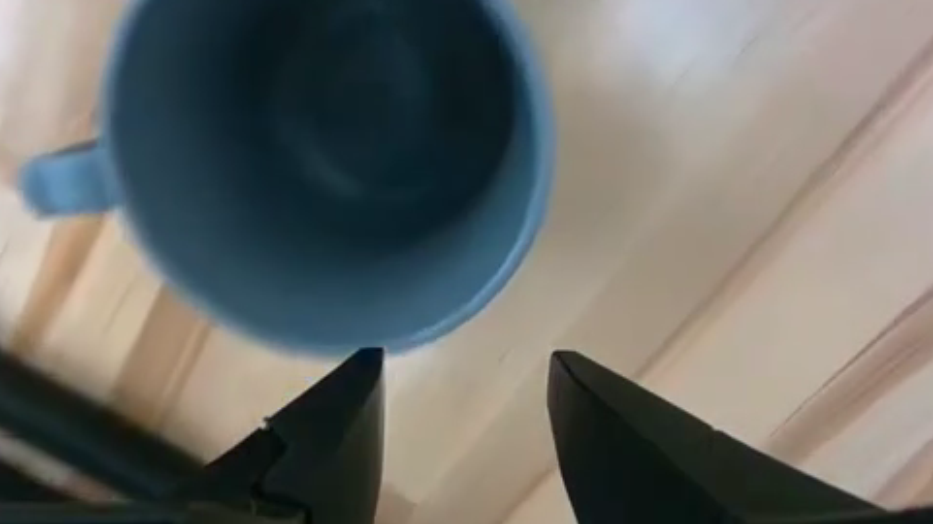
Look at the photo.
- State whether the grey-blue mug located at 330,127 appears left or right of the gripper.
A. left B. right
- A.
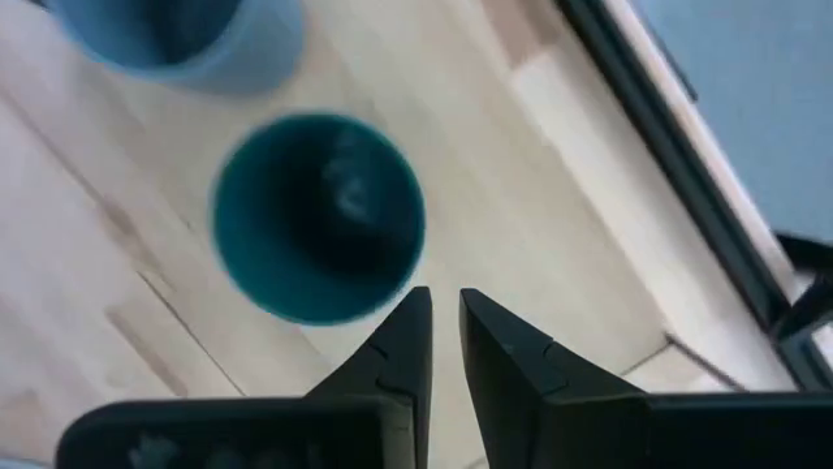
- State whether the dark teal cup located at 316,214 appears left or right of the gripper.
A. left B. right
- A.
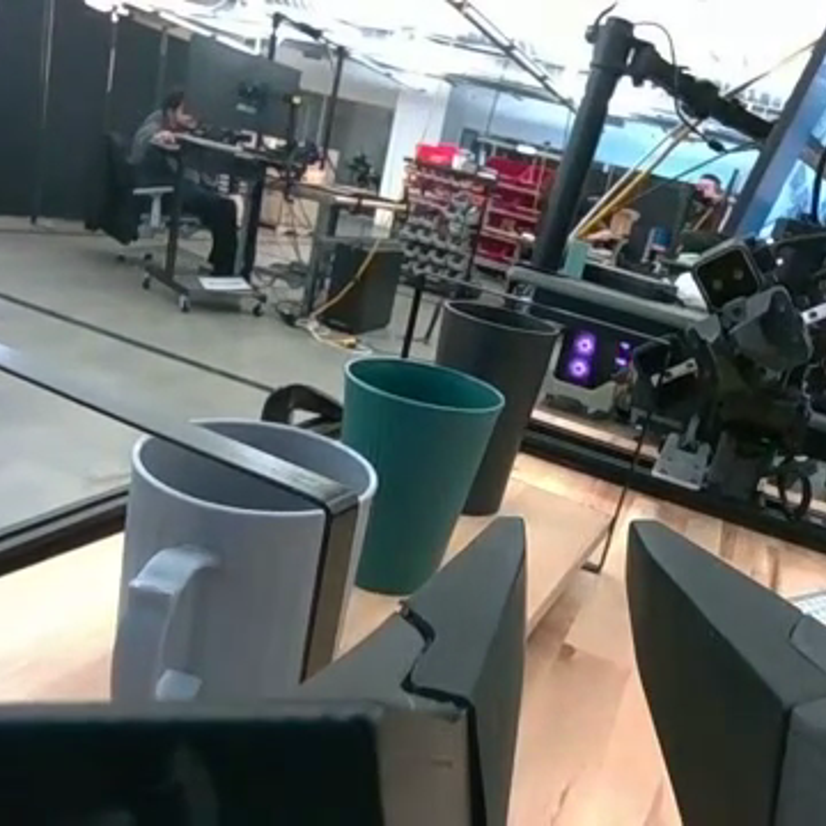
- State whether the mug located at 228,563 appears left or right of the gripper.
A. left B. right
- A.
